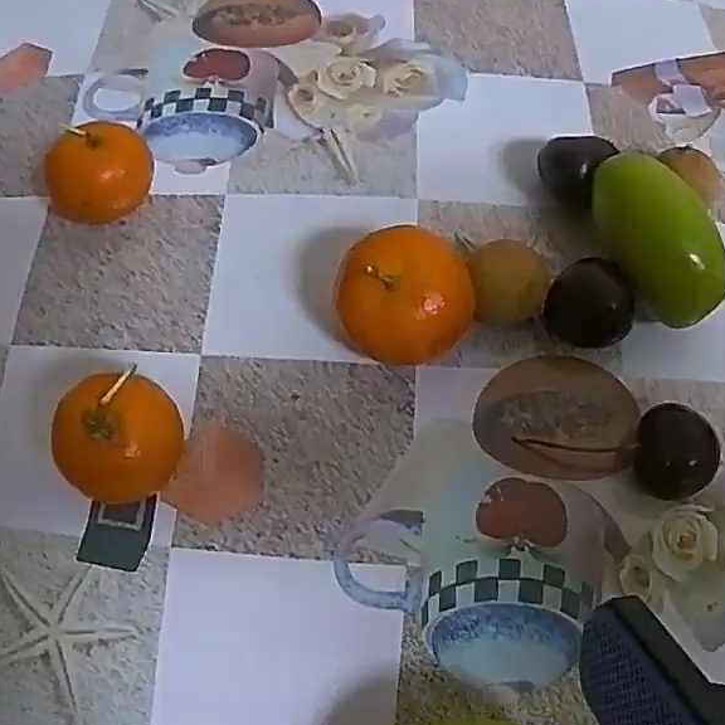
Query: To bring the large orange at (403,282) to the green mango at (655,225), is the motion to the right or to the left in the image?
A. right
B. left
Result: A
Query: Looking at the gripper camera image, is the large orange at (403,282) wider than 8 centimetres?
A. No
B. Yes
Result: A
